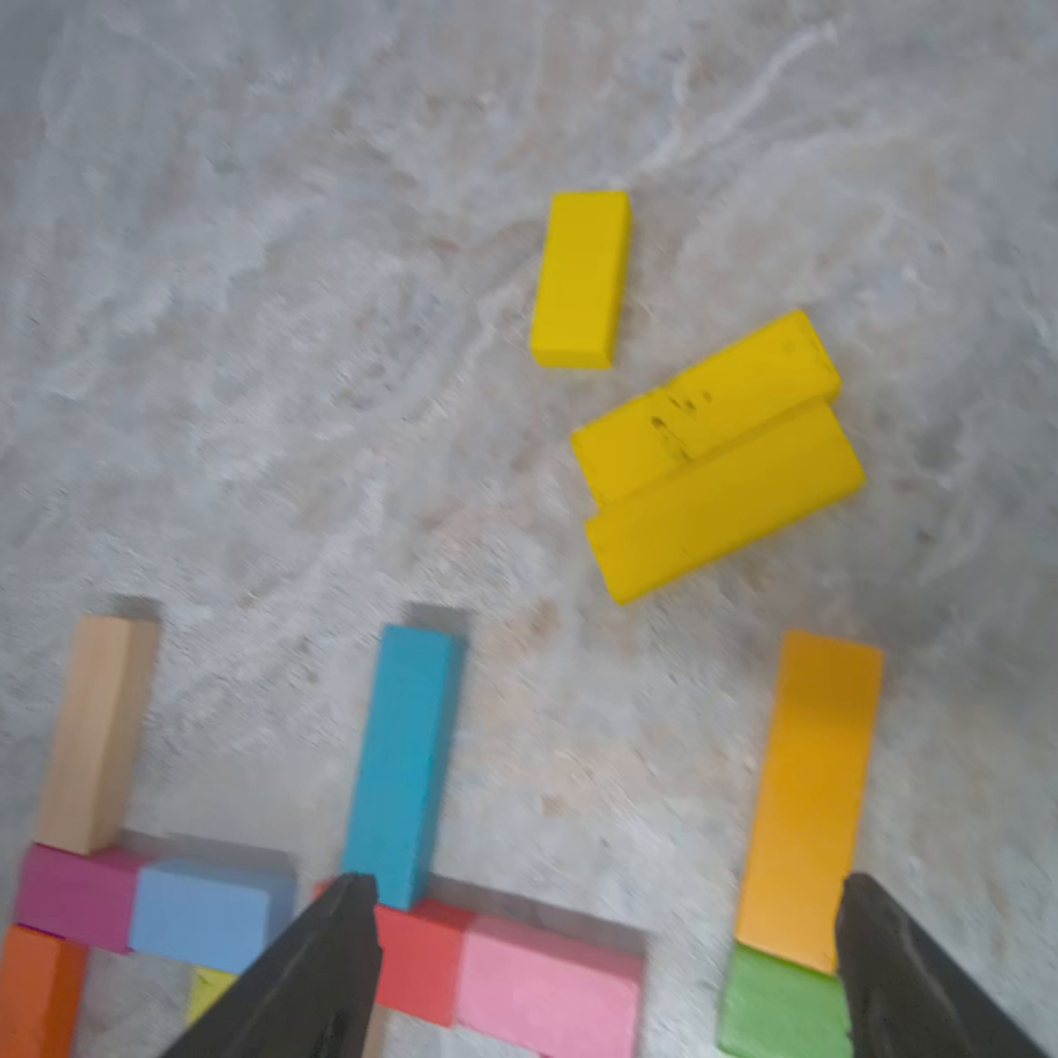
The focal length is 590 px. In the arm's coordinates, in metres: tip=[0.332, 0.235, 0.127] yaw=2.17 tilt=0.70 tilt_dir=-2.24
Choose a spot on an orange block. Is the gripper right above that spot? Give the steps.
Orange block: pixel (815, 796)
Spot straight below the gripper: (684, 786)
Gap right in the picture ≈ 0.042 m
Gap up in the picture ≈ 0.001 m
Picture right, in the arm's axes = (cos(yaw), sin(yaw)) = (cos(2.17), sin(2.17)) = (-0.564, 0.826)
Picture up, in the arm's axes = (-sin(yaw), cos(yaw)) = (-0.826, -0.564)
Move = gap right * picture right + gap up * picture up = 0.042 * (-0.564, 0.826) + 0.001 * (-0.826, -0.564) = (-0.025, 0.034) m
Target = tip + move = (0.332, 0.235) + (-0.025, 0.034) = (0.307, 0.269) m
Length of the move = sqrt((-0.025)^2 + 0.034^2) = 0.042 m
Lined up (within 0.02 m)? 0.042 >= 0.02, so no
